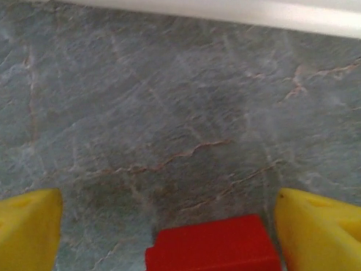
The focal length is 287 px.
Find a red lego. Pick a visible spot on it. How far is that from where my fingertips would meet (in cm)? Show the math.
Where the fingertips would meet: pixel (169, 202), depth ≈ 9.3 cm
Red lego: pixel (212, 253), depth ≈ 8.9 cm
Forward = object depth − fingertip depth = 8.9 − 9.3 = -0.4 cm
Right of the fingertips ≈ 1.3 cm
Down from the fingertips ≈ 1.5 cm
Total distance = √(forward² + right² + down²) = √((-0.4)² + 1.3² + 1.5²) = 2.0 cm
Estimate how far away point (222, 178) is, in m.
0.109
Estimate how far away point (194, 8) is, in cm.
8.3
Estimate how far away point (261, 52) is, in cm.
10.9
